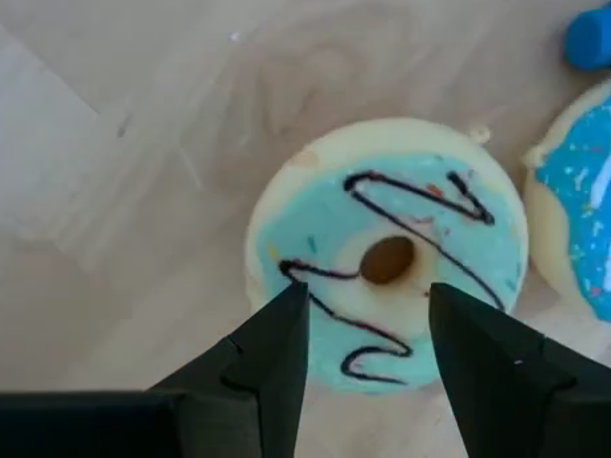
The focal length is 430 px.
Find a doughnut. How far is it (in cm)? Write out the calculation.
Location: (391, 215)
Endpoints: (246, 256), (526, 256)
Size in the image = 526 − 246 = 280 px
Actual size ≈ 8.1 cm
Distance = focal length × actual size / size in the image = 430 × 8.1 / 280 = 12.4 cm
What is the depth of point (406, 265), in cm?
12.9
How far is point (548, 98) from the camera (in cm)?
14.2
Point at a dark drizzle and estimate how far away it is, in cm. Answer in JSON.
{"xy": [476, 211], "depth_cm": 11.9}
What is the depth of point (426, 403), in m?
0.174
